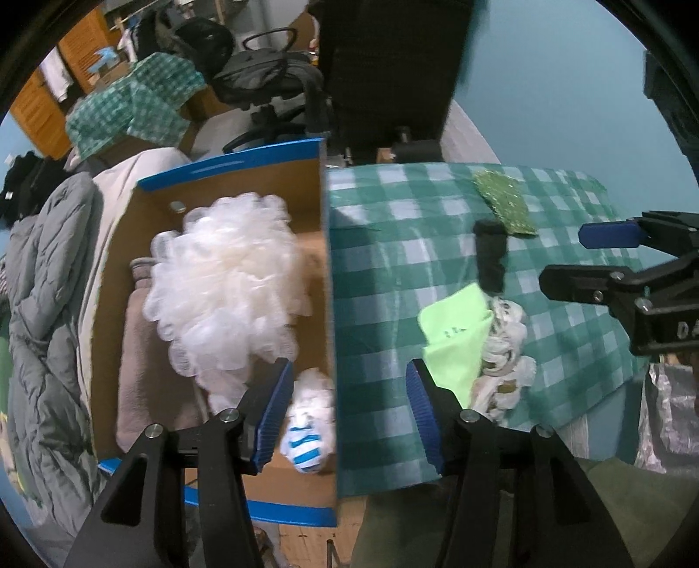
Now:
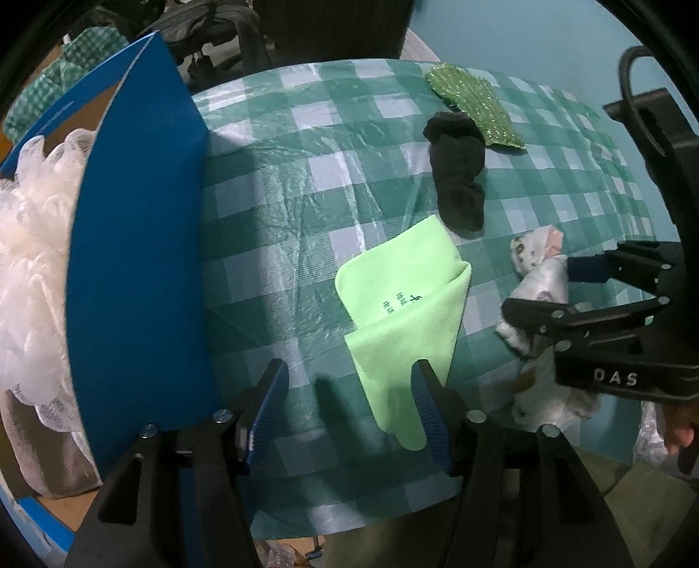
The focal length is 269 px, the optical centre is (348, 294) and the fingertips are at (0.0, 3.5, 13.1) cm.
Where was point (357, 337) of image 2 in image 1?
[429, 350]
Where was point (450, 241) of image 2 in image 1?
[483, 298]
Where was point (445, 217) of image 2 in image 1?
[481, 284]
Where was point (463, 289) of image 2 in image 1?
[489, 326]
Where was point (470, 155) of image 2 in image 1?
[498, 246]
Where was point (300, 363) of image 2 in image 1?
[396, 363]
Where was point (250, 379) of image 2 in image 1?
[363, 372]
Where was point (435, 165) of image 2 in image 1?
[477, 252]
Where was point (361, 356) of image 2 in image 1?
[431, 361]
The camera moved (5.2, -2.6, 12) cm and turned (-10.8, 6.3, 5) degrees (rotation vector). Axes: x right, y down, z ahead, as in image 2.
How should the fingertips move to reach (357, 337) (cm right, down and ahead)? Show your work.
In image 1: (429, 350)
Lens distortion: small
Corrected for the turn = (429, 350) rotated by (10.8, -6.3, -5) degrees = (399, 292)
Parallax in y = 292 - 337 = -45 px
Pixels from centre = 292 - 294 = -2 px
Depth = (focal length * move down - pixels from centre * move ahead) / parallax = (269 * (-2.6) - (-2) * 12) / (-45) = (-699.4 - (-24)) / (-45) = -675.4 / (-45) = 15.0 cm
Right of the camera = (x - centre x) * depth / focal length = (357 - 348) * 15.0 / 269 = 0.5 cm
Down from the camera = (y - centre y) * depth / focal length = (337 - 294) * 15.0 / 269 = 2.4 cm
From the fingertips = (right, down, depth) - fingertips = (0.5, 2.4, 15.0) - (0.0, 3.5, 13.1) = (0.5, -1.1, 1.9) cm
Is that point where the fingertips would close? no
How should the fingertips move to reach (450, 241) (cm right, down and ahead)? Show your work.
In image 1: (483, 298)
Lens distortion: small
Corrected for the turn = (483, 298) rotated by (10.8, -6.3, -5) degrees = (448, 238)
Parallax in y = 238 - 241 = -3 px, too small to triangulate
Depth ≈ 16.4 cm
Right of the camera ≈ 6.7 cm
Down from the camera ≈ -3.4 cm
From the fingertips = (right, down, depth) - fingertips = (6.7, -3.4, 16.4) - (0.0, 3.5, 13.1) = (6.7, -6.9, 3.3) cm
Is that point where the fingertips would close? no
